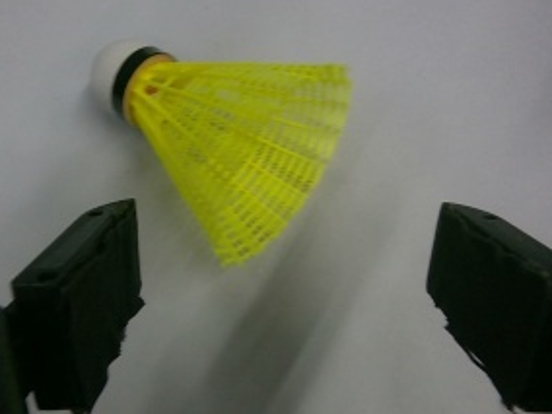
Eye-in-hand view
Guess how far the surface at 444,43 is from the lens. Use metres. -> Approximately 0.174 metres.
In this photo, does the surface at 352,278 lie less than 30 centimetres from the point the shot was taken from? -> Yes.
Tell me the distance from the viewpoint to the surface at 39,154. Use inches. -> Approximately 5.7 inches.
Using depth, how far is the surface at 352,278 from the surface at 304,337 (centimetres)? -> Approximately 2.6 centimetres.
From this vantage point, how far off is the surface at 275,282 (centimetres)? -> Approximately 14.5 centimetres.
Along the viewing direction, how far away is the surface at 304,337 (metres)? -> Approximately 0.142 metres.
